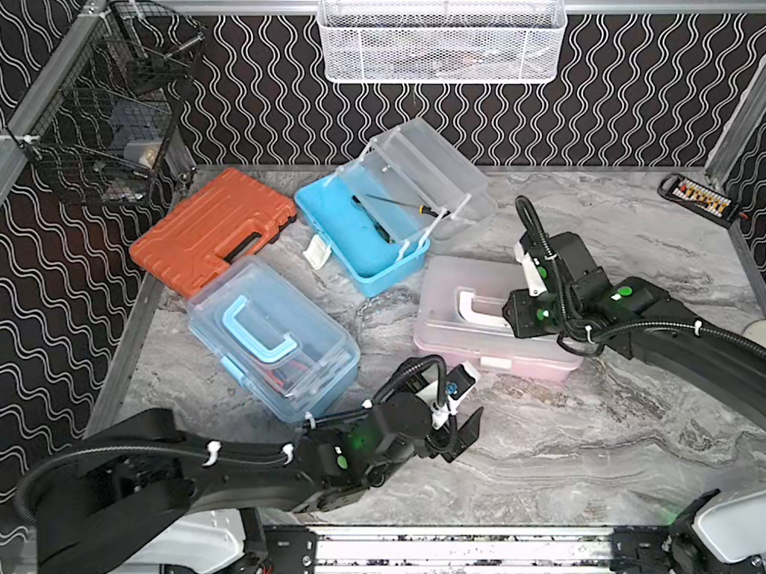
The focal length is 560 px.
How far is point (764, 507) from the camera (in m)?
0.544
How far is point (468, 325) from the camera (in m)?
0.851
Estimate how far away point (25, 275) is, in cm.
76.6
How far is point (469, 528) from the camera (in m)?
0.793
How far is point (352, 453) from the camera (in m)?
0.651
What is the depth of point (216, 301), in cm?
88.8
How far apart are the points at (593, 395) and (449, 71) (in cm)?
58.3
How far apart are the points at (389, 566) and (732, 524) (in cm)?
44.1
